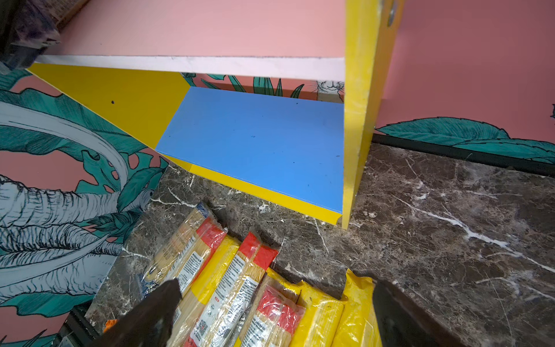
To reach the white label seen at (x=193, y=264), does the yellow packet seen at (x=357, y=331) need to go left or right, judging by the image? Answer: left
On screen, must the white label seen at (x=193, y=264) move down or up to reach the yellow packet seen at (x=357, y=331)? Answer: down
